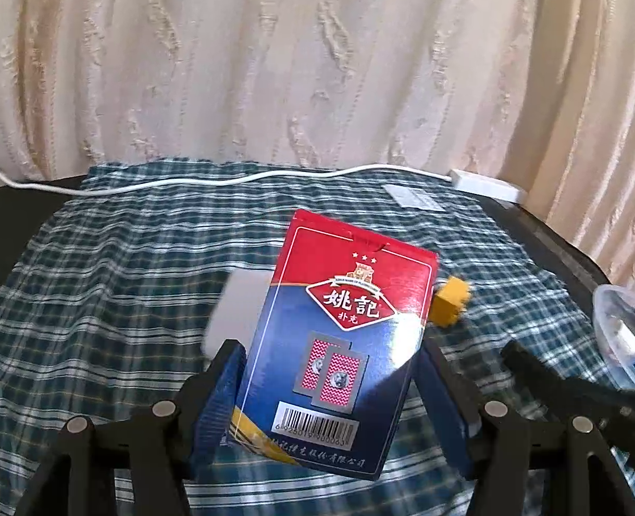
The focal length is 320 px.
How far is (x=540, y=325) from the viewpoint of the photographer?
26.5cm

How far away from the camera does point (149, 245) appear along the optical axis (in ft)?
0.953

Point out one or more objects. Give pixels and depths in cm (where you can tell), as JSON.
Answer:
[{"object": "cream curtain", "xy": [333, 44], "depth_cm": 38.4}, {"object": "white cable", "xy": [228, 182]}]

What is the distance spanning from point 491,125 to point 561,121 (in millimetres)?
153

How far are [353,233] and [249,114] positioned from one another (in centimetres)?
39.1

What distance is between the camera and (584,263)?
401 mm

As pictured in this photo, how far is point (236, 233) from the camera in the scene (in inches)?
12.70

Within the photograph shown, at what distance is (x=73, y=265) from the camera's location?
247mm

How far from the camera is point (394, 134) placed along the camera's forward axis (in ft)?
1.611

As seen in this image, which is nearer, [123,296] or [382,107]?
[123,296]

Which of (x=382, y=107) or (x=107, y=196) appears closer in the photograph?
(x=107, y=196)

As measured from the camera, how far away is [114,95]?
0.354 m

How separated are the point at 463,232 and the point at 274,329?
1.231 ft

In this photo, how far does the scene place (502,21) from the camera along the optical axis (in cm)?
36.8

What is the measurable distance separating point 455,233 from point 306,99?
0.946ft

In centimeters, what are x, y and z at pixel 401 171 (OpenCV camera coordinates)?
(15.0, -15.5, 54.7)

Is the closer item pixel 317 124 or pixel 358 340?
pixel 358 340

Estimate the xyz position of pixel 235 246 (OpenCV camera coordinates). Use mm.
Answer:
(-80, -11, 302)
